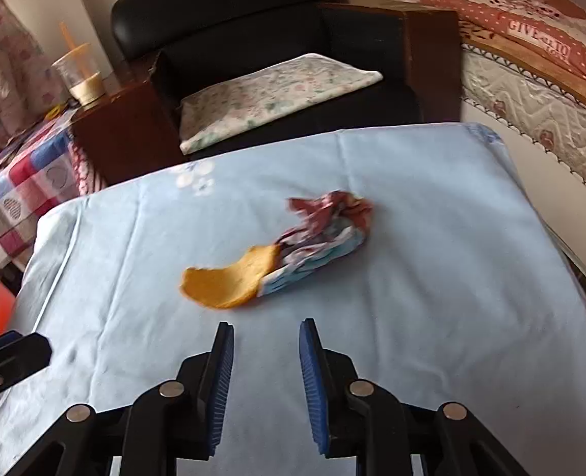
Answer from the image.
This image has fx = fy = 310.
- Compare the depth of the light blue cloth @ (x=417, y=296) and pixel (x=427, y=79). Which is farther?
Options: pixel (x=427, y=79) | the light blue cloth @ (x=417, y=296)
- pixel (x=427, y=79)
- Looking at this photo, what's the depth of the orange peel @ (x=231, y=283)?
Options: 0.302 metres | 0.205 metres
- 0.205 metres
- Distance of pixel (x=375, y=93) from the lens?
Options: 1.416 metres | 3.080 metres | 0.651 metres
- 0.651 metres
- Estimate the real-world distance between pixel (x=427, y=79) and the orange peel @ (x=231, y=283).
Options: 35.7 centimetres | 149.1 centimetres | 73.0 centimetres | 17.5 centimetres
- 73.0 centimetres
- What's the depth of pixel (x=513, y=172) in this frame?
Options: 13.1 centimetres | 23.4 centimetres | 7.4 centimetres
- 23.4 centimetres
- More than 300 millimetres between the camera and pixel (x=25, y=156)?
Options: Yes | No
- Yes
